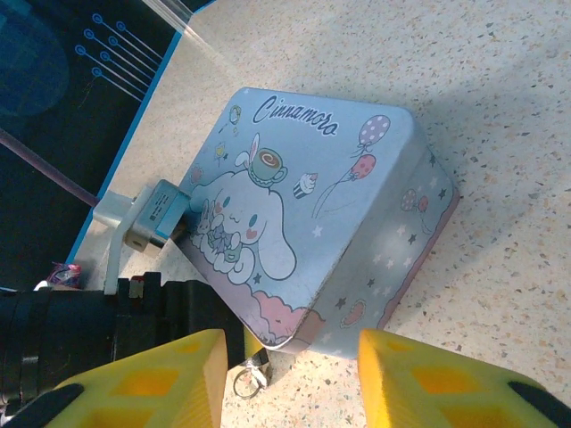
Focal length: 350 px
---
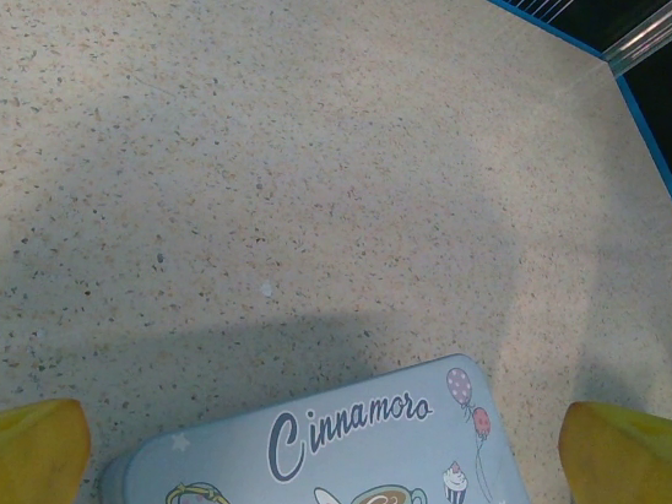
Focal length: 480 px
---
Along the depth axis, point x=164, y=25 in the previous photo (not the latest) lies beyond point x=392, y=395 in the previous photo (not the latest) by 693 millimeters.
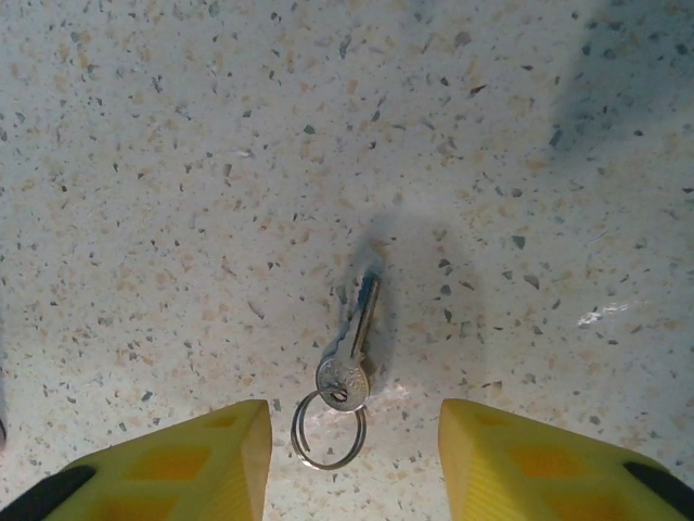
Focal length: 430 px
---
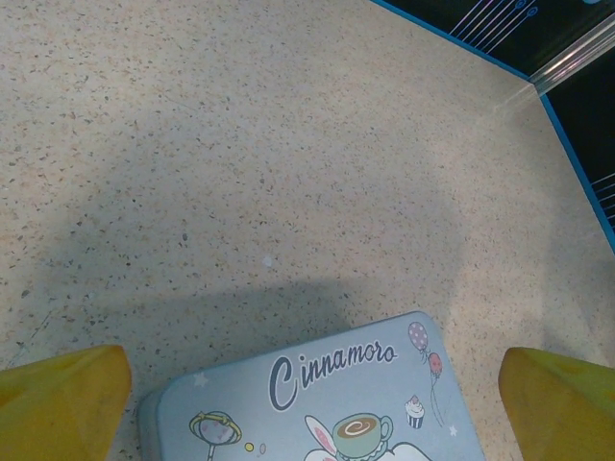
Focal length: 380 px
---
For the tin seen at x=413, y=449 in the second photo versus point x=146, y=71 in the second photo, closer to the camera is the tin seen at x=413, y=449 in the second photo.
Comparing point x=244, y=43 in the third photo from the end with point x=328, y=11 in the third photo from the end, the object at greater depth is point x=328, y=11 in the third photo from the end.
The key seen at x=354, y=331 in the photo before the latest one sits 114 millimeters from the camera.
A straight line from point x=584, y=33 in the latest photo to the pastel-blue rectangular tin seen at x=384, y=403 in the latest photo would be 865 millimeters long.
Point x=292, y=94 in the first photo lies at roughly 226 millimeters from the camera.
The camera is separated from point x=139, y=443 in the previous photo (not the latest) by 71 millimeters.
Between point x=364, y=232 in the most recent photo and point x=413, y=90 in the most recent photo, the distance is 264 millimeters.
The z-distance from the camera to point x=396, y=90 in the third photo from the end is 438 millimeters.
